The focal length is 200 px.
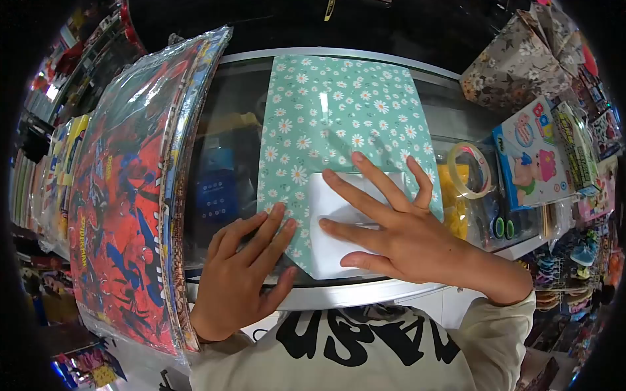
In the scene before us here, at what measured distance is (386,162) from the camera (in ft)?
0.771

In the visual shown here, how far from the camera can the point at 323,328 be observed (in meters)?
0.205

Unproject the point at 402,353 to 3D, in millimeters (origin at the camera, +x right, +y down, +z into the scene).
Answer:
(98, 175, 158)

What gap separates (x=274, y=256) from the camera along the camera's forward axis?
0.631 ft

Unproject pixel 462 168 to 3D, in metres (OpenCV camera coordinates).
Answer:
(0.373, -0.070, 0.405)

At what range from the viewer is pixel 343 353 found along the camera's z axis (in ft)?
0.558

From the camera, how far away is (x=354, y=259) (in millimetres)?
173

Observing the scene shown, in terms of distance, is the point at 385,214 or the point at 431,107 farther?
the point at 431,107

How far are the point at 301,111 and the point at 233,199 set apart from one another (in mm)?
200

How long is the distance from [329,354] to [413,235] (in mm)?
154

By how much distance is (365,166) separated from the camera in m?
0.174

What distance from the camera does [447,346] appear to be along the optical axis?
155 millimetres

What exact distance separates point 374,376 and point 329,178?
209 mm

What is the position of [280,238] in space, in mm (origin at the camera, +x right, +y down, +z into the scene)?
(-33, 43, 201)

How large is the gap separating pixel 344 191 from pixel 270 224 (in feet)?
0.267

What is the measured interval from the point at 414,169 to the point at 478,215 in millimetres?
393

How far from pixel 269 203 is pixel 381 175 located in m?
0.121

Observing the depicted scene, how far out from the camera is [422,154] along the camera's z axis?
236 millimetres

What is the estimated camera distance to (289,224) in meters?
0.212
